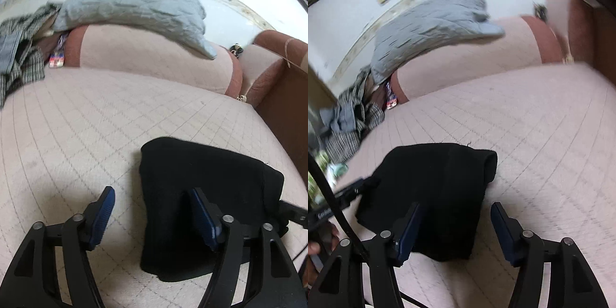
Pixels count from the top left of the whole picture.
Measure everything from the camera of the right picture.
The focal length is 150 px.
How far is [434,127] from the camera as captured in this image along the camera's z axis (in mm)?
347

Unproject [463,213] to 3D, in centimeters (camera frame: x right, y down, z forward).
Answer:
(0.2, 5.0, 11.8)

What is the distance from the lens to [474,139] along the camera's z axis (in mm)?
260

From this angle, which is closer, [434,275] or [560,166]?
[434,275]

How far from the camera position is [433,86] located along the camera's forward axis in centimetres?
58.4

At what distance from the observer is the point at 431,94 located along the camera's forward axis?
554 millimetres

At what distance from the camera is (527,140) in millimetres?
210

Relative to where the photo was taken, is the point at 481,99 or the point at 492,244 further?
the point at 481,99

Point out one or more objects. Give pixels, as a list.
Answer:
- thick black cable [323, 182]

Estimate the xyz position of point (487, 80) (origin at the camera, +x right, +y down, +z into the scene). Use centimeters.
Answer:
(8.4, -23.5, 42.3)

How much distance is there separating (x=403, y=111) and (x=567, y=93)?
56.6 centimetres

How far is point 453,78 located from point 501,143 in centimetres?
43.7

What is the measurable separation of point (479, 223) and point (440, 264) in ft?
0.227

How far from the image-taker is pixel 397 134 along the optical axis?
0.411 meters

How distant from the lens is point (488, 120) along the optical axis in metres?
0.280

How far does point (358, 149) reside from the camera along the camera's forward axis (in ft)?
1.654

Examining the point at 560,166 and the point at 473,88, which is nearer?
the point at 560,166

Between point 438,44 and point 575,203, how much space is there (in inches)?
25.45
